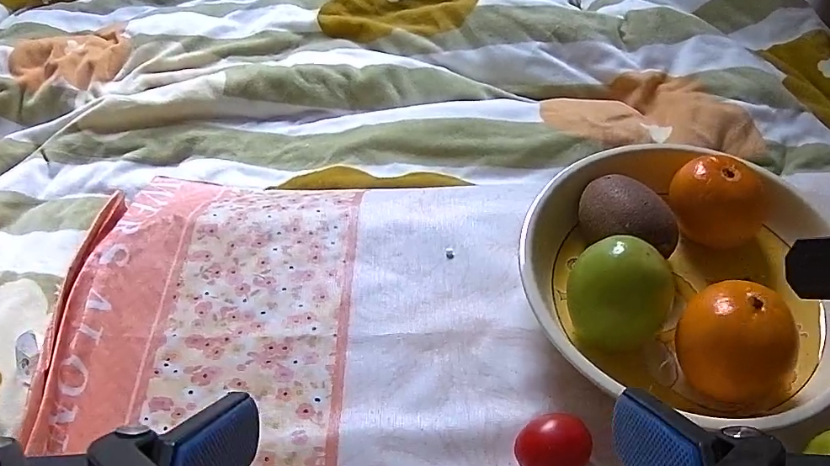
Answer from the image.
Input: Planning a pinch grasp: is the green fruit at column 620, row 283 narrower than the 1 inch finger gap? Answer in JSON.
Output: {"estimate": false}
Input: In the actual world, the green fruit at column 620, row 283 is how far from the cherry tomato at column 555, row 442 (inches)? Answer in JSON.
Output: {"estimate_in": 3.1}
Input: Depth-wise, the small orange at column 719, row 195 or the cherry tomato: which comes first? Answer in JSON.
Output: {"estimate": "cherry tomato"}
